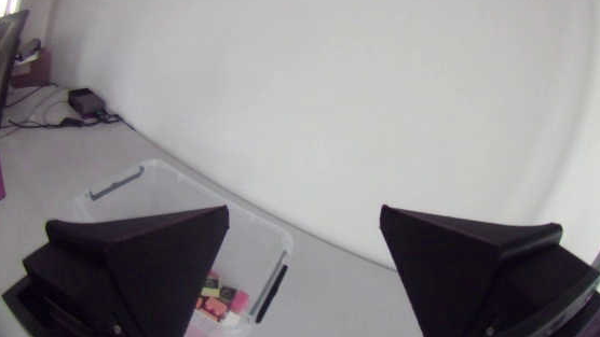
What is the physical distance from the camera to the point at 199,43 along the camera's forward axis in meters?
0.574

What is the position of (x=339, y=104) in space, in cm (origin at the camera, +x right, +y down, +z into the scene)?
(8.6, -13.8, 51.7)

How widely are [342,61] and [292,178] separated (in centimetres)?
30.3

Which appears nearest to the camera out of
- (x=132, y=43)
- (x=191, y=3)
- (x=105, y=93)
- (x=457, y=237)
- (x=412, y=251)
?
(x=457, y=237)

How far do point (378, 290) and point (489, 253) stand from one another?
1.869 ft

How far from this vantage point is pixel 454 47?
391 millimetres

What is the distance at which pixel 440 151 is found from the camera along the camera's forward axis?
47.5 cm

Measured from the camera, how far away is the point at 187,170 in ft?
2.289

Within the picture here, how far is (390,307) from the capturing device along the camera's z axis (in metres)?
0.475

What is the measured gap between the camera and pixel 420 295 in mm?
67

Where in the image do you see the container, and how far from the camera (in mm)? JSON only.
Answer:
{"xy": [242, 244], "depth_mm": 370}

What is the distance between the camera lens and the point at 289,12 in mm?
476

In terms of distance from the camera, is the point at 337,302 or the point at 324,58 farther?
the point at 324,58

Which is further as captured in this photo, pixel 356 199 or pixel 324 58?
pixel 356 199

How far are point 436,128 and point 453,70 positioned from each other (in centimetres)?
13.3

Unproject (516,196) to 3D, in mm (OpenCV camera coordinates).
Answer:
(540, 85, 436)

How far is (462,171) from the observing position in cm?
47.1

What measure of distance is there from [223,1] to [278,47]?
21.9 centimetres
